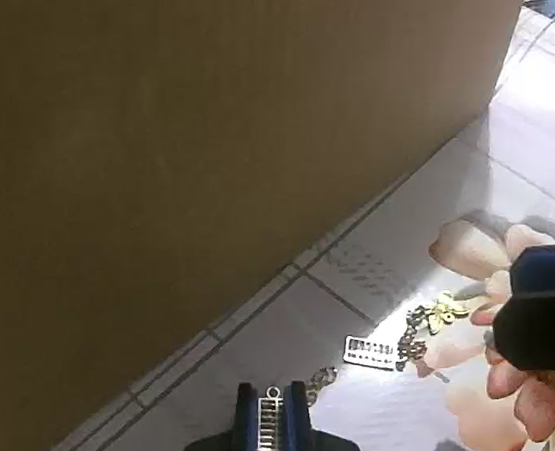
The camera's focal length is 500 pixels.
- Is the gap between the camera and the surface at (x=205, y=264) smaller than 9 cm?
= No.
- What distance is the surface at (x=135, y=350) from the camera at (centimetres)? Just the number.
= 11.8
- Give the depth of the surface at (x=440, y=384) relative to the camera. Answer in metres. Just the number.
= 0.129
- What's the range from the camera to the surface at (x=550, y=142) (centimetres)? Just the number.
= 20.0
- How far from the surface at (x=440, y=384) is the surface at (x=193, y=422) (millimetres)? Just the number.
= 70
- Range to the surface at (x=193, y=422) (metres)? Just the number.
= 0.122
